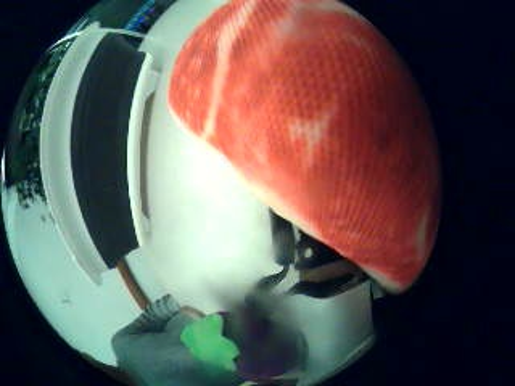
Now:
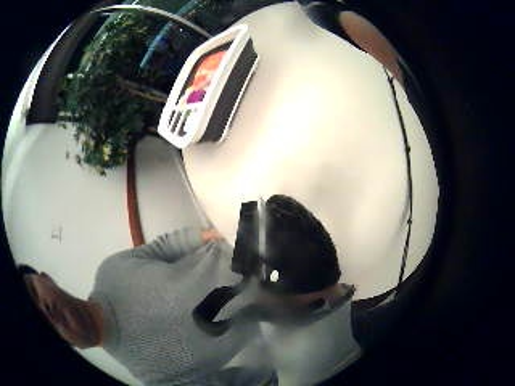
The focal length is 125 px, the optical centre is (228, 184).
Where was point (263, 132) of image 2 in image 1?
[181, 258]
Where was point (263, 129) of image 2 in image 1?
[179, 252]
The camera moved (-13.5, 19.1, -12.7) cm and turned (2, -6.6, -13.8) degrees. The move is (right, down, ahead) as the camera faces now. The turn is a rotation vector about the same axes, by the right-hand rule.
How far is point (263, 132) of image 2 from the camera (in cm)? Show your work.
Match in image 1: (181, 258)
Lens distortion: too large to triangulate
Estimated depth ≈ 25.7 cm
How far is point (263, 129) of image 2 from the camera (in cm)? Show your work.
Match in image 1: (179, 252)
Lens distortion: too large to triangulate
Estimated depth ≈ 25.7 cm
